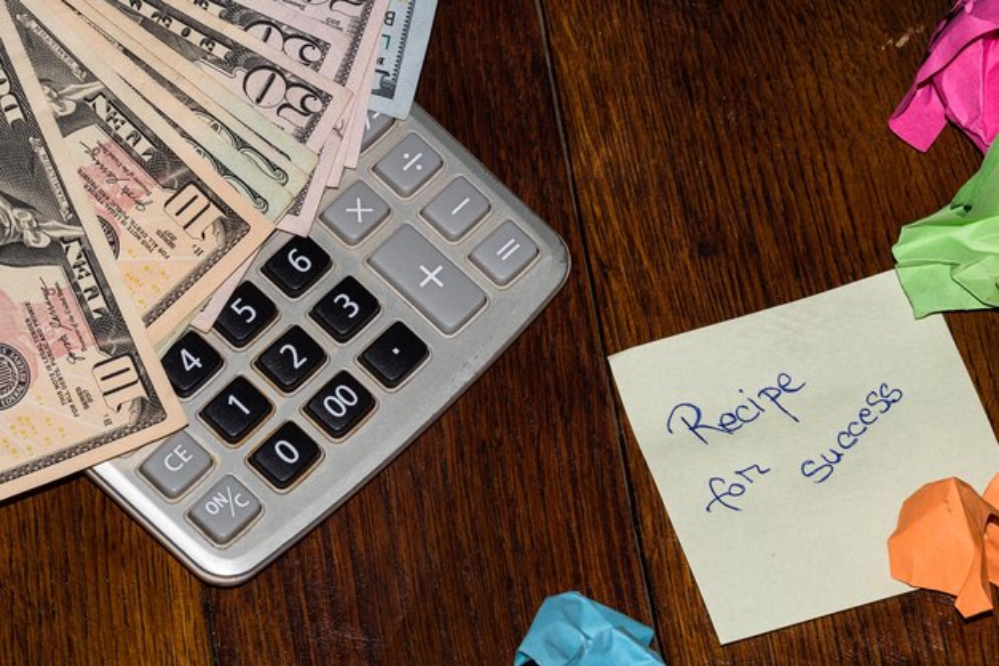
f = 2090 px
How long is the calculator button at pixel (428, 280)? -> approx. 2.9 cm
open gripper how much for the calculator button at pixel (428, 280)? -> approx. 1.4 cm
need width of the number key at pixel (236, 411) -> approx. 1.5 cm
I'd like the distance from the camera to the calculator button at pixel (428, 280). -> approx. 52.5 cm
